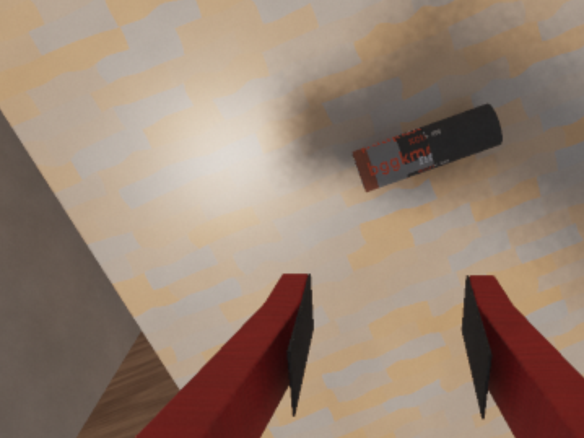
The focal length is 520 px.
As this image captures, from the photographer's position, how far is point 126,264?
0.927 feet

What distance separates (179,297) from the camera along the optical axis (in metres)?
0.287

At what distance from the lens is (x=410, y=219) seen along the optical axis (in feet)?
0.878

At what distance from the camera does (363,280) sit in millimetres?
280

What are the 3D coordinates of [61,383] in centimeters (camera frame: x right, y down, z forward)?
(-29.7, 22.1, 74.0)

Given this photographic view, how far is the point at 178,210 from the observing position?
0.272m

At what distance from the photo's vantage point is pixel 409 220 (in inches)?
10.55

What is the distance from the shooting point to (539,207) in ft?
0.860

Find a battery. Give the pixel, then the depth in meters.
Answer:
(428, 147), 0.235 meters

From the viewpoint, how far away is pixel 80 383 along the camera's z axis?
0.774 metres
